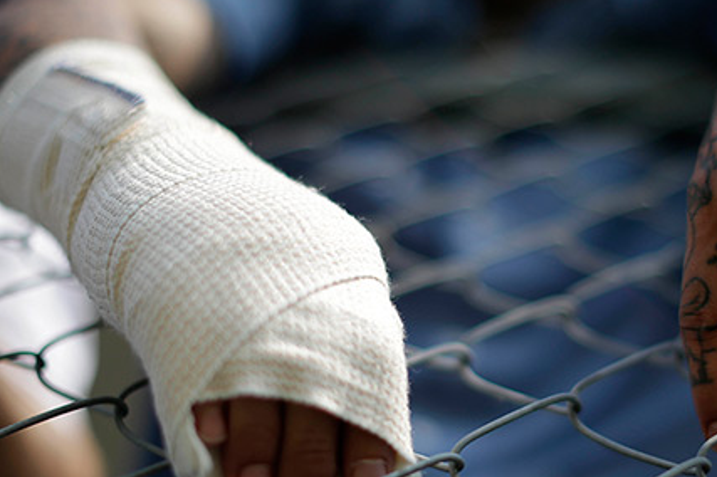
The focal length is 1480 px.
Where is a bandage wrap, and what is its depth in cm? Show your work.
Location: (197, 249)
Edge pixels: (12, 74), (412, 450)
Apparent size = √((412 - 12)² + (450 - 74)²) = 549 px
Real size ≈ 18.5 cm
Distance = focal length · real size / apparent size = 1480 · 18.5 / 549 = 49.9 cm
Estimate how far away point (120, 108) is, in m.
0.566
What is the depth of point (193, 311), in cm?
47.3
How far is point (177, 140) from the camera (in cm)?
54.8
